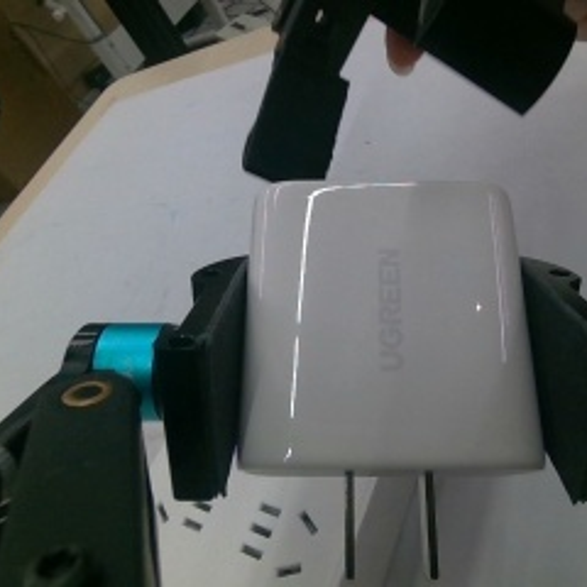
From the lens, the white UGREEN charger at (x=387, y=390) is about 8.6 cm away.
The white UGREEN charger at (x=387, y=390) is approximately 4.7 cm in width.
